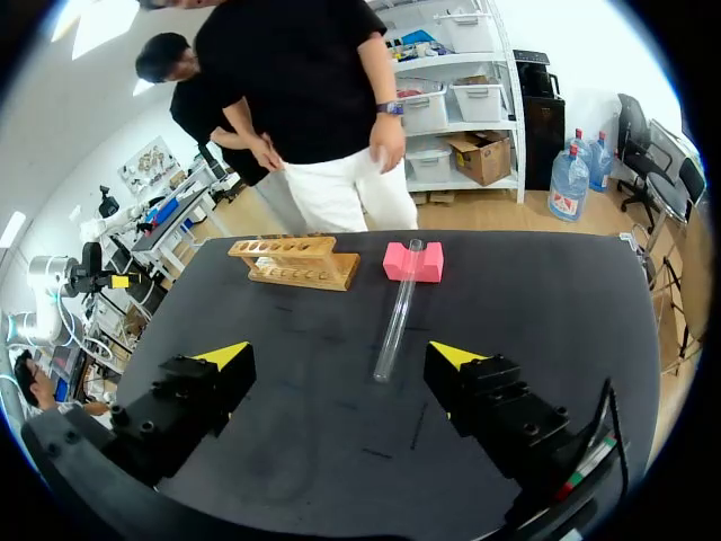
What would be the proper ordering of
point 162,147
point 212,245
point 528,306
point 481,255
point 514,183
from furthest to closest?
point 162,147, point 514,183, point 212,245, point 481,255, point 528,306

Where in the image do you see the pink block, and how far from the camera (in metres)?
(432, 264), 0.296 metres

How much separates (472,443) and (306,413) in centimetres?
20.1

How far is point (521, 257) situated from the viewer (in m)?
0.28

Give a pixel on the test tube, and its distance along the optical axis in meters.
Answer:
(397, 310), 0.296 meters

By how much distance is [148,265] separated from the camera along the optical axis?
2.87m

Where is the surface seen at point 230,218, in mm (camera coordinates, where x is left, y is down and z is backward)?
(1572, -600, -2942)

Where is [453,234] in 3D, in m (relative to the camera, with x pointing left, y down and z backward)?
(-0.177, -0.045, -0.362)

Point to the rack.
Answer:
(294, 263)

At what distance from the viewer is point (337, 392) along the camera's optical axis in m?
0.26

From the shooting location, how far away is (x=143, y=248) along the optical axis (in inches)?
55.50

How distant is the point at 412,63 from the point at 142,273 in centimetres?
287.5

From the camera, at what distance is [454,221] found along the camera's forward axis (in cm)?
140.7

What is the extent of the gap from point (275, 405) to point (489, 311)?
1.016 ft

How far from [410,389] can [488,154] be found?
4.621ft

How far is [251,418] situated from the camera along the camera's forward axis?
269 millimetres

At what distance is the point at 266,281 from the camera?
459mm

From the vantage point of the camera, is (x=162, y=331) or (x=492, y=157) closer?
(x=162, y=331)

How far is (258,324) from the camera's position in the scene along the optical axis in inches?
15.43

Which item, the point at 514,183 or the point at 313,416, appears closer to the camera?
the point at 313,416
